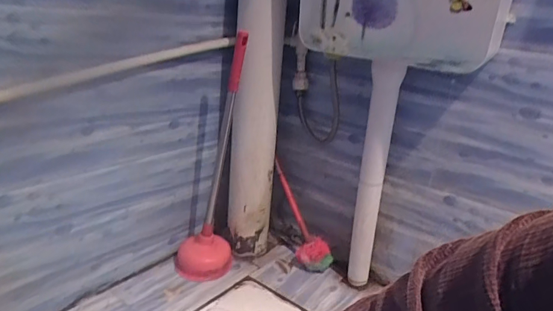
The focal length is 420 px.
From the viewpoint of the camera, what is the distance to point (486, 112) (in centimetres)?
81.9

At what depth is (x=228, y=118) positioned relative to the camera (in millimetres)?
920

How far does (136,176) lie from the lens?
927mm

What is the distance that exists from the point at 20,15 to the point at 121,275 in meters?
0.568

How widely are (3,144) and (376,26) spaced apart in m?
0.669

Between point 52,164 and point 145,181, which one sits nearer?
point 52,164

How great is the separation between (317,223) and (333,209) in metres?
0.056

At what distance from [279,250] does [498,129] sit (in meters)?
0.611

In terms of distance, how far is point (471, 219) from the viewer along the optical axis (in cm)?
85.8

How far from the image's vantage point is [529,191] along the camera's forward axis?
0.789m

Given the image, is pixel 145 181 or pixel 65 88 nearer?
pixel 65 88

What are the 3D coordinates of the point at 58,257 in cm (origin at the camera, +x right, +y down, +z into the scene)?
(-42.6, 19.9, 82.5)

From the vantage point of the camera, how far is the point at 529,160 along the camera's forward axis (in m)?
0.788

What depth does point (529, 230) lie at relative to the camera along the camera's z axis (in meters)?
0.235

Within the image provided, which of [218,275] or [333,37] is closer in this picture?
[333,37]

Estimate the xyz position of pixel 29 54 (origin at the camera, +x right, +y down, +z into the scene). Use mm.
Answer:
(-400, -164, 687)

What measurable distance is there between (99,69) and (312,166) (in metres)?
0.551

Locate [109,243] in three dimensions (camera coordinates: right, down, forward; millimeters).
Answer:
(-361, 191, 917)

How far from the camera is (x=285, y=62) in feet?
3.329

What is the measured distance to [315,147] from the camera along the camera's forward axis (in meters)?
1.059

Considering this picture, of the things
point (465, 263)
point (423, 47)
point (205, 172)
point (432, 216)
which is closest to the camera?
point (465, 263)

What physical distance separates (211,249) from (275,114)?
1.204 feet

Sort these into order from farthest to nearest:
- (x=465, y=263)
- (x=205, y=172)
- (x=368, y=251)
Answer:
1. (x=205, y=172)
2. (x=368, y=251)
3. (x=465, y=263)
